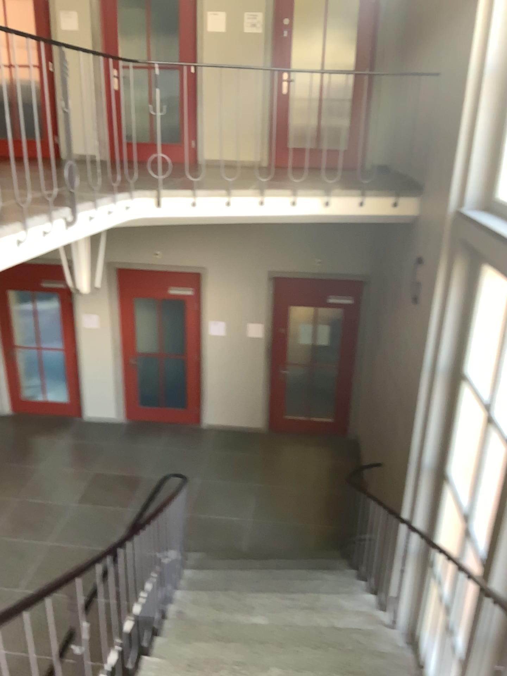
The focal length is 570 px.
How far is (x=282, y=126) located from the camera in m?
4.55

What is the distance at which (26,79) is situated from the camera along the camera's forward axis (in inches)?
110

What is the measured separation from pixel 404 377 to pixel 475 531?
172 cm

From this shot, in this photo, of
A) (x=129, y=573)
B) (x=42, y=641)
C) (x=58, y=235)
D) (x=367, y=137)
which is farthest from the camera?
(x=367, y=137)

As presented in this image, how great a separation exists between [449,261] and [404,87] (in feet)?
4.92

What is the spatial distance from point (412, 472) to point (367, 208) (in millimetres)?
2225

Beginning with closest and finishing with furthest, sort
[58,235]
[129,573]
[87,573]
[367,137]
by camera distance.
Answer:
[87,573] → [129,573] → [58,235] → [367,137]

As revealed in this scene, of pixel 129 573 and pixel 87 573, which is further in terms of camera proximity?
pixel 129 573

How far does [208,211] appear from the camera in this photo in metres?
4.56

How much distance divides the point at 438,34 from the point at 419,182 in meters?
1.06

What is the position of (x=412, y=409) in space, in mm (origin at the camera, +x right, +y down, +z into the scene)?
(1290, 601, 4672)

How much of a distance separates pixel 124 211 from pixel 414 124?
7.72 ft

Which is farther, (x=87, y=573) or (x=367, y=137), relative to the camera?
(x=367, y=137)

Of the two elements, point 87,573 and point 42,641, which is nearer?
point 42,641

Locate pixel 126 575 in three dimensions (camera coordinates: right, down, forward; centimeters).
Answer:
(-66, 123, 292)

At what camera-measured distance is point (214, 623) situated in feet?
12.7

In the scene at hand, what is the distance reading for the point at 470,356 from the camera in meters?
3.98

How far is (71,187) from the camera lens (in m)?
3.54

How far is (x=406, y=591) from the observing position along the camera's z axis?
13.6 feet

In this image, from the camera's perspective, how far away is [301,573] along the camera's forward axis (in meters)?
4.88

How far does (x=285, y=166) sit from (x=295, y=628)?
343cm

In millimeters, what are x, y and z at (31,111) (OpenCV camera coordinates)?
(-1115, -1126, 2850)

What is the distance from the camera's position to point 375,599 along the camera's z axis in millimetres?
4414
